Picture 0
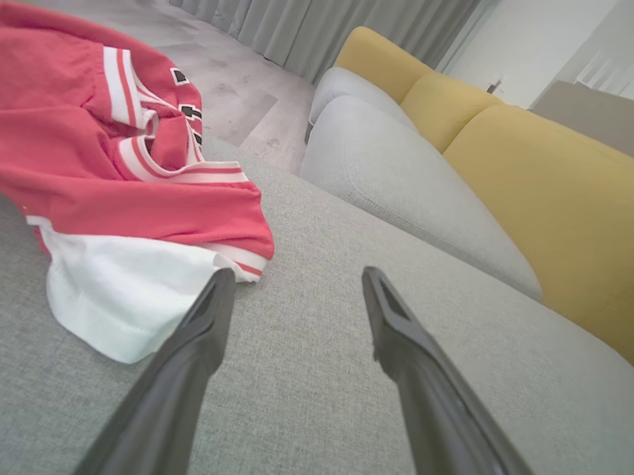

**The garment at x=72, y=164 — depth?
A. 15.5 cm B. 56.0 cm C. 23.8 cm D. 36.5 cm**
A

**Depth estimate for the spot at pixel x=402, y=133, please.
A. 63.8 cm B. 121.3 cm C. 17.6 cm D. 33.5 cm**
B

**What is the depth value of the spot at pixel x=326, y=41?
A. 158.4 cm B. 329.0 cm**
B

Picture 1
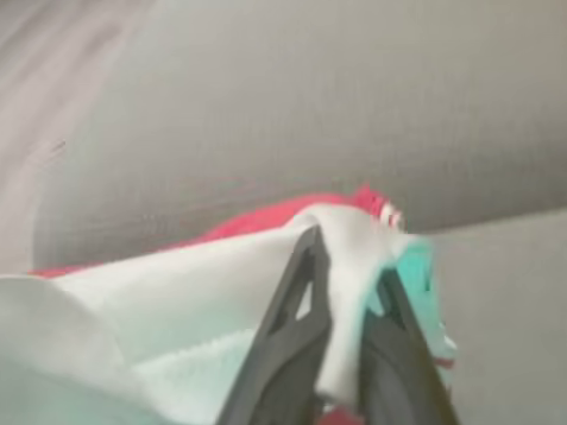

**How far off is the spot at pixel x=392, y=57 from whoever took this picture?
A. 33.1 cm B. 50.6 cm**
B

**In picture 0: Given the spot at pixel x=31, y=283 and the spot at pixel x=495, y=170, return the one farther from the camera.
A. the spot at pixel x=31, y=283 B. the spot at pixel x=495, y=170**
B

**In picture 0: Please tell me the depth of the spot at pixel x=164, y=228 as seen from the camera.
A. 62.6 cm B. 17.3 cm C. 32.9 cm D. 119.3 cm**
B

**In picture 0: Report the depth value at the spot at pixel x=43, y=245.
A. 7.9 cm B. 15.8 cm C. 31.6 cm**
B

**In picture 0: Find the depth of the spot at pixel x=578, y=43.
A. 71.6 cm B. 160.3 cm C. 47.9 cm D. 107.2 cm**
B

